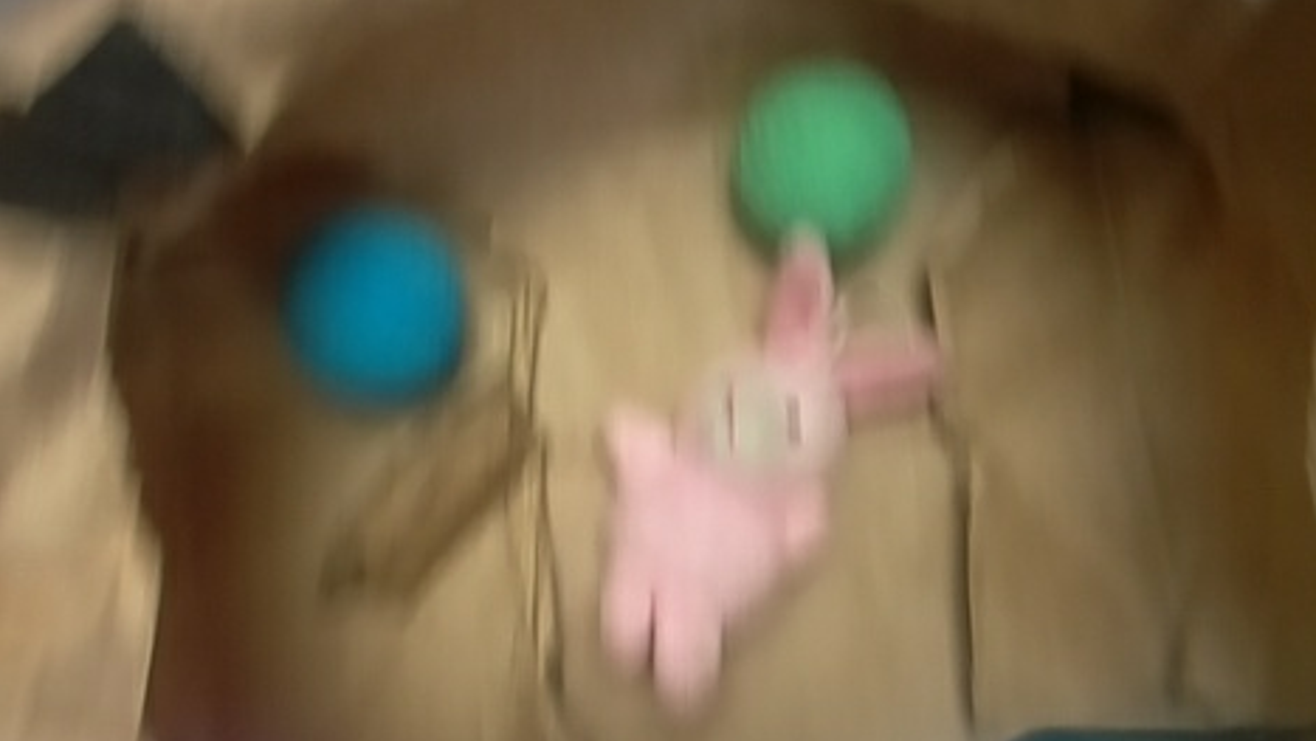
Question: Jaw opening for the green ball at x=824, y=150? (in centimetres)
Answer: It measures about 3.9 centimetres.

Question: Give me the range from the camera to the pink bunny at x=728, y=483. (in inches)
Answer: The camera is 7.8 inches from the pink bunny at x=728, y=483.

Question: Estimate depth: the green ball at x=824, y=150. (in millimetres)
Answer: I'd estimate 195 millimetres.

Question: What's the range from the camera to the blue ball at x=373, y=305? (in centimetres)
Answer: The depth is 18.8 centimetres.

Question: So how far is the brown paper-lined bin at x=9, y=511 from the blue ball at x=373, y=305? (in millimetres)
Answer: Close to 84 millimetres.

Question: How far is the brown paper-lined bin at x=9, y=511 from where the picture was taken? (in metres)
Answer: Maybe 0.123 metres.

